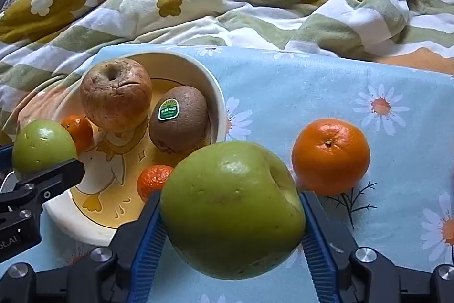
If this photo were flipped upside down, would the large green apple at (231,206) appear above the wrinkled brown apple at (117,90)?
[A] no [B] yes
[B]
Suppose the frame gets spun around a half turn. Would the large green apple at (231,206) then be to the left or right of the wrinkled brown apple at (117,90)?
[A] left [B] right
[A]
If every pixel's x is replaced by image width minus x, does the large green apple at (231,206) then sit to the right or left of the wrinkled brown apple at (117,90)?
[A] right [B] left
[B]
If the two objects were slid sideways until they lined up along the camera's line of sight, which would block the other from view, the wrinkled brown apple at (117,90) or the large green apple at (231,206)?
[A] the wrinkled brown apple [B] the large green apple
[B]
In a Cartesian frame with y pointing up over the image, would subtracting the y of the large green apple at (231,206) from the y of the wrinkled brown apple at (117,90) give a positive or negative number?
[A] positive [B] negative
[A]
